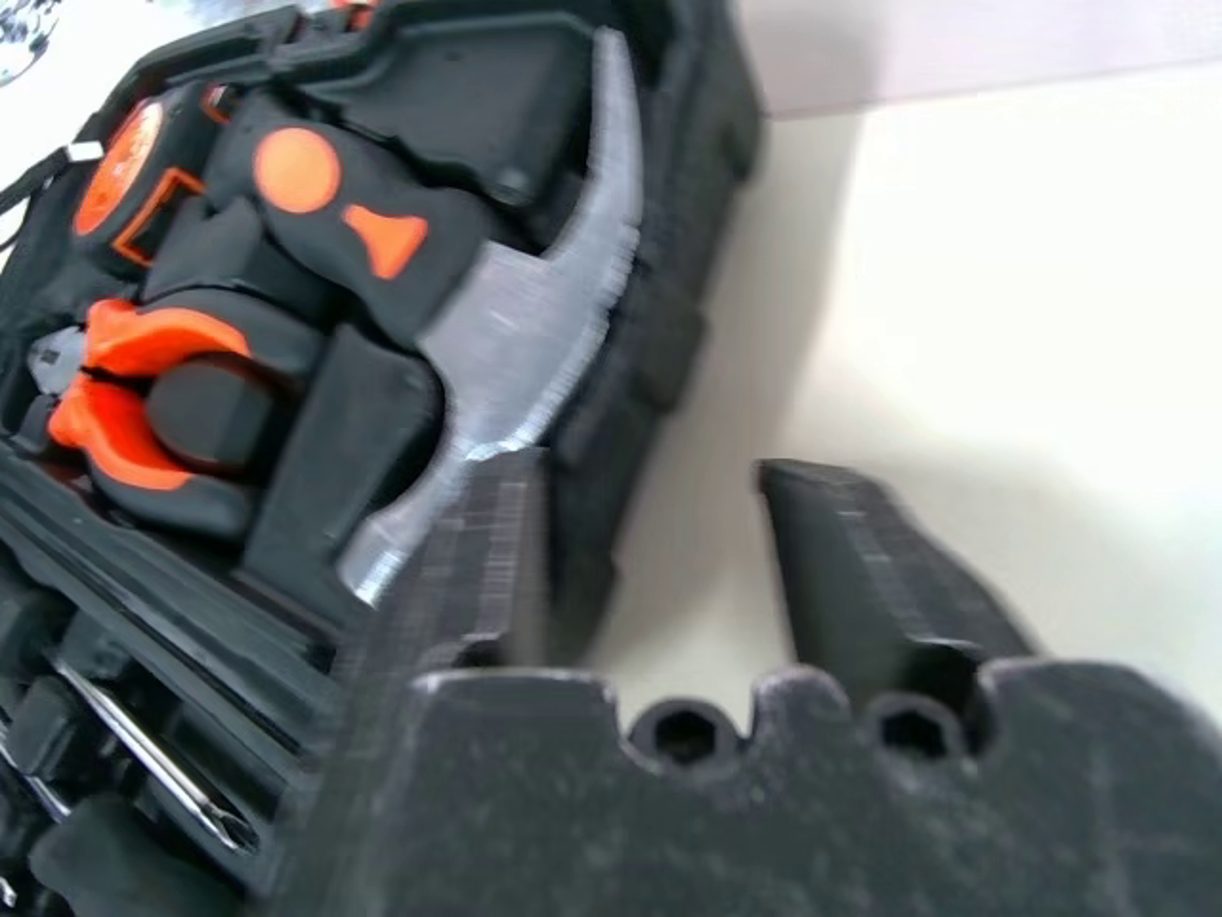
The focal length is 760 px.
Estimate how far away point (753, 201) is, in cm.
14.2
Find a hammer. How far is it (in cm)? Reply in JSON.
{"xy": [516, 344], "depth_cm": 12.7}
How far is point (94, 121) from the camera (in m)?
0.245
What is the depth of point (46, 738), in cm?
16.4
